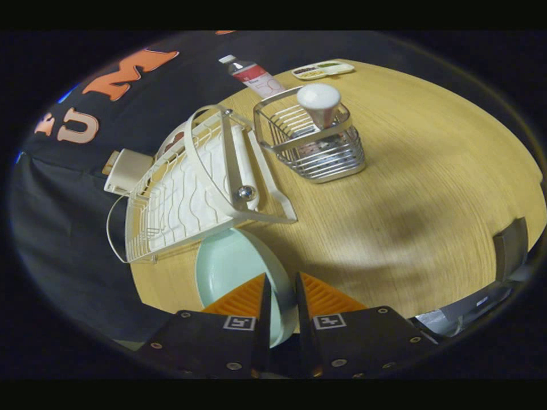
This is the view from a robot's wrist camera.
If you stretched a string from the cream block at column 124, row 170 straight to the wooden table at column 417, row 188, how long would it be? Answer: 739 millimetres
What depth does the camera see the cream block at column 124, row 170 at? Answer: 478 millimetres
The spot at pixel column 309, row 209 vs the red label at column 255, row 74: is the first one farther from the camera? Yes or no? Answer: no
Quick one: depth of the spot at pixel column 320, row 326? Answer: 64 millimetres
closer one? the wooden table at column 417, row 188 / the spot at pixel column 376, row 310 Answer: the spot at pixel column 376, row 310
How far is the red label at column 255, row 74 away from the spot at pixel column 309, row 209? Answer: 275 millimetres
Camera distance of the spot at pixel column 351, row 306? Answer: 85 millimetres
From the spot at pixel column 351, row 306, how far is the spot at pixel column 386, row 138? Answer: 195 millimetres
